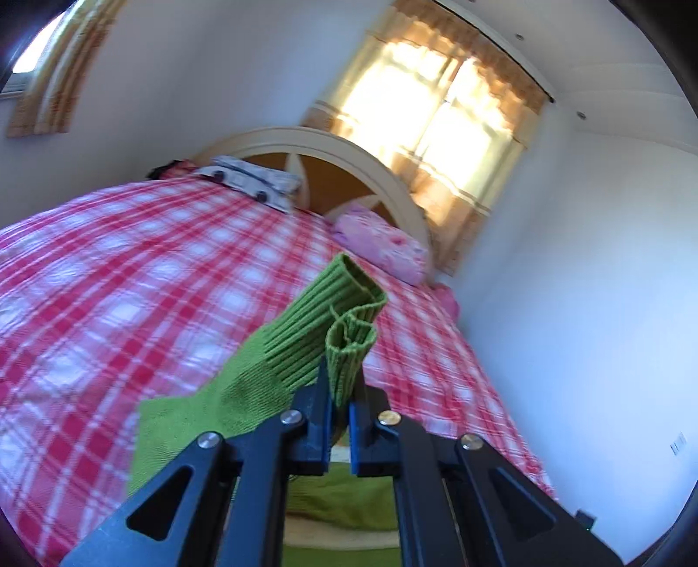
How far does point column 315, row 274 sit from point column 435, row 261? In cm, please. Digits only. 133.1
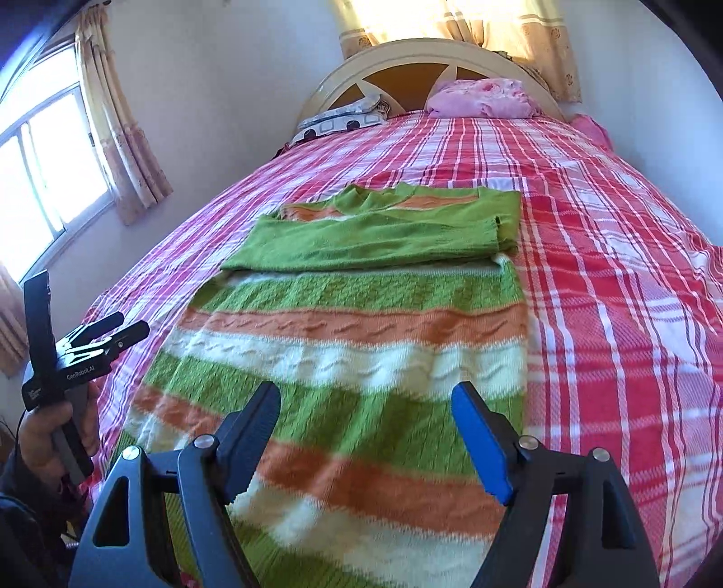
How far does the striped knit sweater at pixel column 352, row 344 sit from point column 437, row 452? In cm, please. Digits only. 10.1
